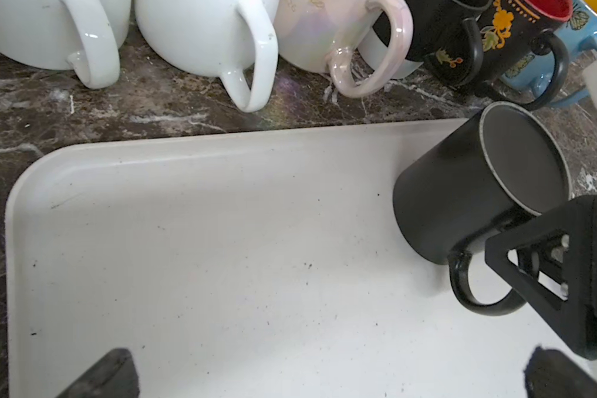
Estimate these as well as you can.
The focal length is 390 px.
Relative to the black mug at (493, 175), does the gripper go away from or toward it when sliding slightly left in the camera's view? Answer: Away from
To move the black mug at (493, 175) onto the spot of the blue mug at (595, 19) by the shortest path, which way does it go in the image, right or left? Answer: Right
